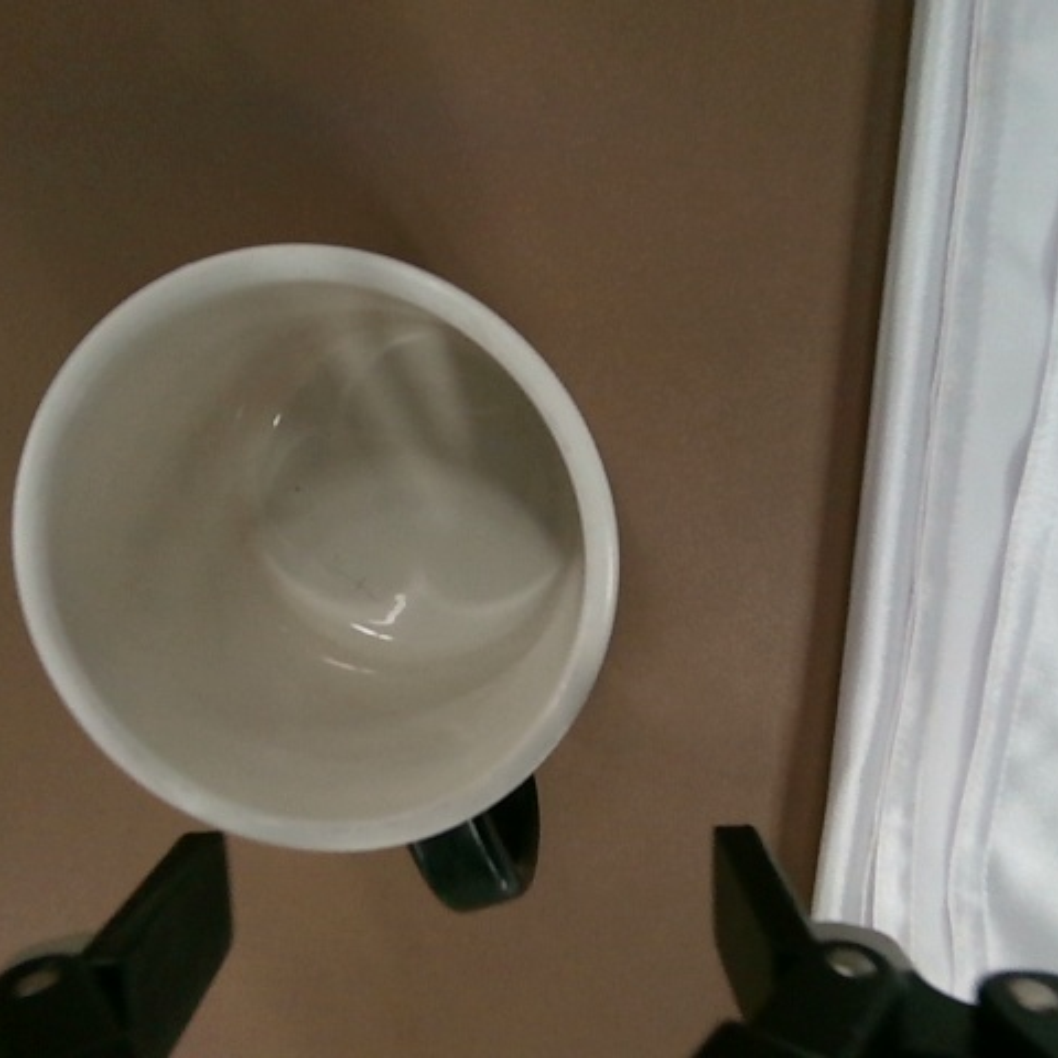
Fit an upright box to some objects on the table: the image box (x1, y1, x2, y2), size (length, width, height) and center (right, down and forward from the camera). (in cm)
- white mug: [13, 245, 619, 908], [10.4, 9.3, 8.4], [-3.1, 0.4, 17.2] cm

